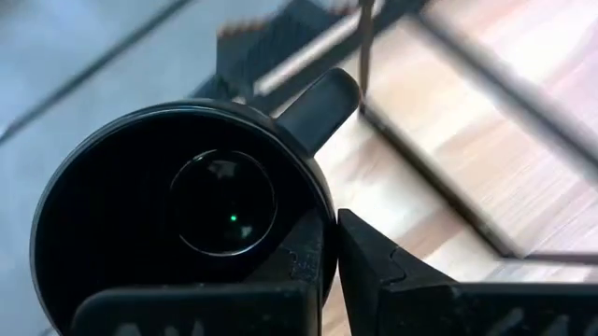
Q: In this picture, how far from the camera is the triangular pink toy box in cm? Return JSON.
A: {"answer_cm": null}
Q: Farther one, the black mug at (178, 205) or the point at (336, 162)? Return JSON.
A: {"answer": "point at (336, 162)"}
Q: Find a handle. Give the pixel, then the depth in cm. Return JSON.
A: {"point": [322, 97], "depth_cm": 12.5}
